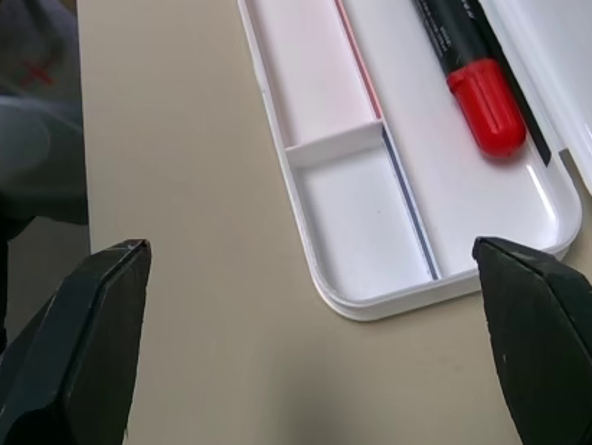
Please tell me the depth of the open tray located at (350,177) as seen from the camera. 20.4 centimetres
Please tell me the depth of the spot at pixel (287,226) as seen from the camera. 20.5 centimetres
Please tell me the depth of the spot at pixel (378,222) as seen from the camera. 19.5 centimetres
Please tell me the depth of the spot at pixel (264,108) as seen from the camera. 22.5 centimetres
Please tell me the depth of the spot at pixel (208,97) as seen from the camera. 23.2 centimetres
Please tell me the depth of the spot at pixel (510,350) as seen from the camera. 10.5 centimetres
